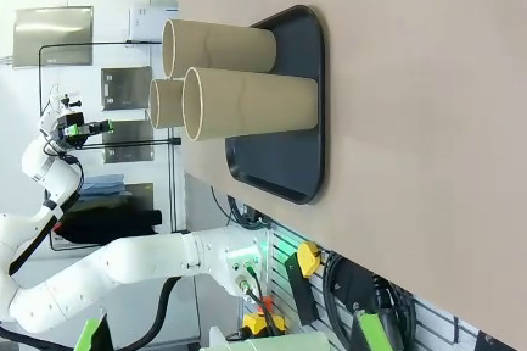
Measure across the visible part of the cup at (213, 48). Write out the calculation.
True size ≈ 16.8 cm
Edge pixels: (162, 48), (275, 48)
Size in pixels = 275 - 162 = 113 px
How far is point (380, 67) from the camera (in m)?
0.422
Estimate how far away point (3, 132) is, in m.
3.838
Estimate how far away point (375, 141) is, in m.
0.445
